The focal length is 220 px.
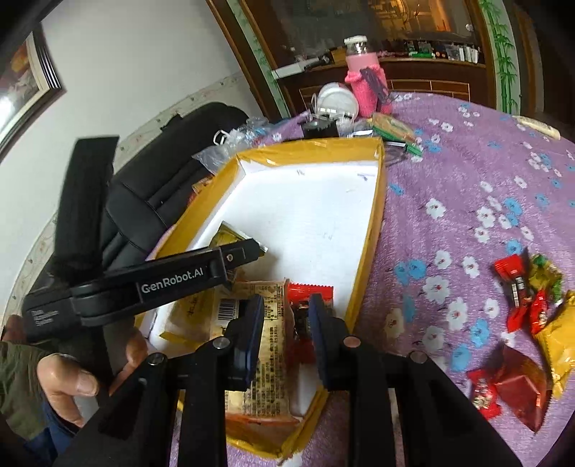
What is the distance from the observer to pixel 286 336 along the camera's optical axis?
0.15 meters

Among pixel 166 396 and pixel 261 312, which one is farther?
pixel 261 312

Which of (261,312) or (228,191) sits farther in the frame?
(228,191)

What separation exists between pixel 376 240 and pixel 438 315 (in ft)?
0.27

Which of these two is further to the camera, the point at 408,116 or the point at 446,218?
the point at 408,116

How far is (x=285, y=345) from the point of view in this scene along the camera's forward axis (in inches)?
5.72

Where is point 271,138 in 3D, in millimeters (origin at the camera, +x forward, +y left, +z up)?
(433, 32, 222)

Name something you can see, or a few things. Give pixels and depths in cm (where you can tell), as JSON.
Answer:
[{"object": "red snack packet", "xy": [303, 320]}, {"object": "black chair", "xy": [162, 172], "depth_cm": 98.5}]

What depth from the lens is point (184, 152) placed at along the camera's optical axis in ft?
3.46

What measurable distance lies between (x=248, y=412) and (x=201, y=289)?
0.09m

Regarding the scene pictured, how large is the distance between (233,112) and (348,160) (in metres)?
1.28

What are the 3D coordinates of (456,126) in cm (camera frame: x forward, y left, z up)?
(27.3, -31.2, 21.2)

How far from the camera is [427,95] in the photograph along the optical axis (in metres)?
0.38

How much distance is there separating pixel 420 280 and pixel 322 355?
127 mm

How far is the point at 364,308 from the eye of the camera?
0.16 metres

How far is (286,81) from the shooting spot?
3.679ft

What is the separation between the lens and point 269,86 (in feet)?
4.40

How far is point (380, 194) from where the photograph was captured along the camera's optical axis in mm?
190
